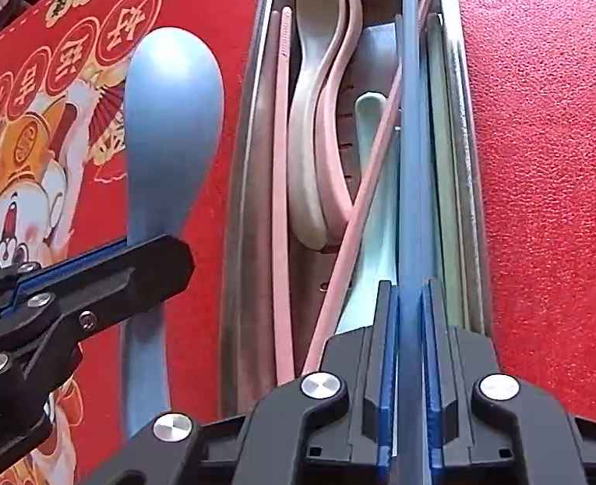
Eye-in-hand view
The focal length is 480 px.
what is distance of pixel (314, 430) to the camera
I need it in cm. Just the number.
8.1
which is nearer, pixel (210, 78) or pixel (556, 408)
pixel (556, 408)
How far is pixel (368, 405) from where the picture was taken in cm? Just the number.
8.3
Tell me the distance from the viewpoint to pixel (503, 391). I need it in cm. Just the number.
7.8
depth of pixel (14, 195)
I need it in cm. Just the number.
35.9
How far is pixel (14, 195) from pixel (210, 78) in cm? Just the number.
30.5
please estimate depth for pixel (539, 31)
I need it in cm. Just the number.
18.9
